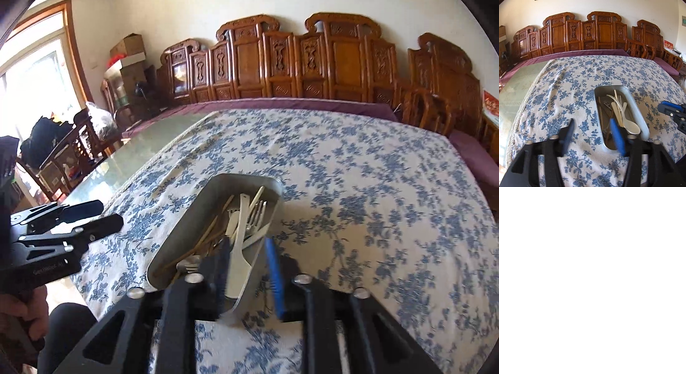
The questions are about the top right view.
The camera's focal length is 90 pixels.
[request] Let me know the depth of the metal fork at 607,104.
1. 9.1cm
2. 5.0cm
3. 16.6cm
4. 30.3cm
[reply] 4
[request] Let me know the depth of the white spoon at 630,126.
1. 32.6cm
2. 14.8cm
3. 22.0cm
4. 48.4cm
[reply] 3
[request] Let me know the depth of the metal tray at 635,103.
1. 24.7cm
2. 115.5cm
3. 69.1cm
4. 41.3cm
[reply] 1
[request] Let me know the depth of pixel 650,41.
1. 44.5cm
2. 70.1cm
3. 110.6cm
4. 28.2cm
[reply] 3
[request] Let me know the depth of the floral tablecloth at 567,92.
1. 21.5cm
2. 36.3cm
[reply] 2
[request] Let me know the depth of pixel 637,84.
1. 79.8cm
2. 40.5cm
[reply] 2
